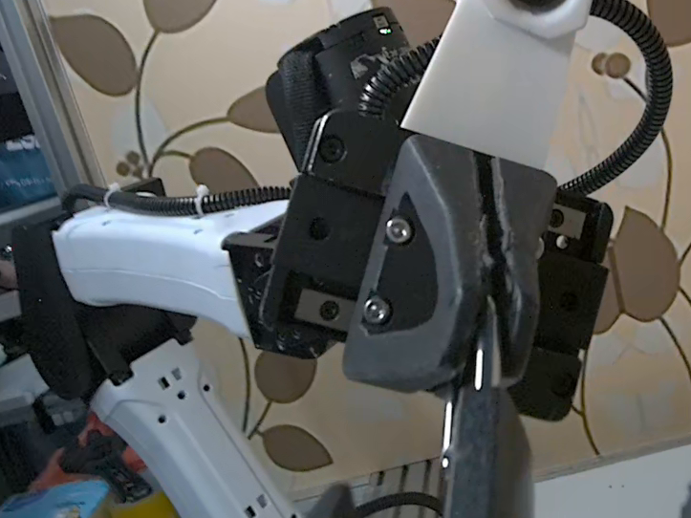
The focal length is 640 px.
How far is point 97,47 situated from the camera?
2.502 ft

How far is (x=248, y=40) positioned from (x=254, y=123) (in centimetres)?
8.5

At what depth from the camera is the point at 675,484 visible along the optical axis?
655 millimetres

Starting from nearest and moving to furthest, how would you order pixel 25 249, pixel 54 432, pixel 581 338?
pixel 581 338 < pixel 25 249 < pixel 54 432

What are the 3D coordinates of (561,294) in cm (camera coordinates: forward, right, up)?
(20.5, 7.1, -1.2)

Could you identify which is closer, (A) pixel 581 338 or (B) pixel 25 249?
(A) pixel 581 338

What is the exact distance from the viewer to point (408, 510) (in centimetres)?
78.2

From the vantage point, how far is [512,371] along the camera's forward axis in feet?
0.403

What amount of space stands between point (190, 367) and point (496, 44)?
39.1 centimetres

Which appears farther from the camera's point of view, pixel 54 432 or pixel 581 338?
pixel 54 432

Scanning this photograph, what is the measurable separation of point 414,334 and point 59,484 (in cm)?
96.0

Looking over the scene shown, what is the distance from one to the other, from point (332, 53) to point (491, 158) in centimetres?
11.3

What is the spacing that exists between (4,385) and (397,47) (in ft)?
4.386

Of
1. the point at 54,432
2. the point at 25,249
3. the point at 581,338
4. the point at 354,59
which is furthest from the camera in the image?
the point at 54,432

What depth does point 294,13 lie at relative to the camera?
0.700 metres

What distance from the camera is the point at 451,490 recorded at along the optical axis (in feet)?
0.328

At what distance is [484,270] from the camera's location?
0.131 meters

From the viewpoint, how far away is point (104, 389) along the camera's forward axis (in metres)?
0.505

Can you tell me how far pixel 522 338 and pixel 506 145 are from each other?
9.2cm

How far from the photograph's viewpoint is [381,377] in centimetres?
17.2

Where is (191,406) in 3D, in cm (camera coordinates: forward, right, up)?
(51.7, -9.8, -9.2)

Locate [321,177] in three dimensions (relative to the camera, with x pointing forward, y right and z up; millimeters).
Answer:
(197, -5, 23)
